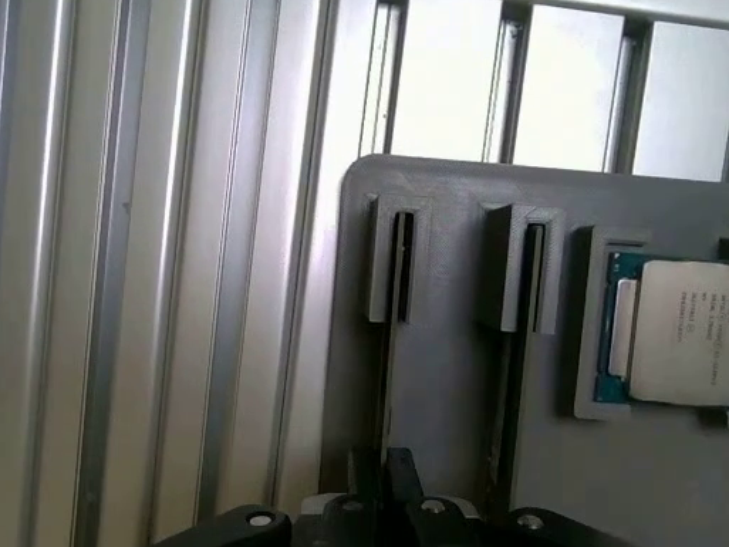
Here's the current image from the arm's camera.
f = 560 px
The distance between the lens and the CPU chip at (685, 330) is 168 mm.
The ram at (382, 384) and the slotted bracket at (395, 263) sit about 37 mm from each other.
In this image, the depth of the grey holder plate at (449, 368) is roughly 177 mm.
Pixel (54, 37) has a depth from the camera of 175 mm.
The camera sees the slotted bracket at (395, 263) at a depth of 156 mm.
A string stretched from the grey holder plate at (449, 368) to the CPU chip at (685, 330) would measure 70 mm.
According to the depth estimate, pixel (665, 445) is 182 mm from the camera.
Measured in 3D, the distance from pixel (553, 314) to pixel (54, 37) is 174 mm.
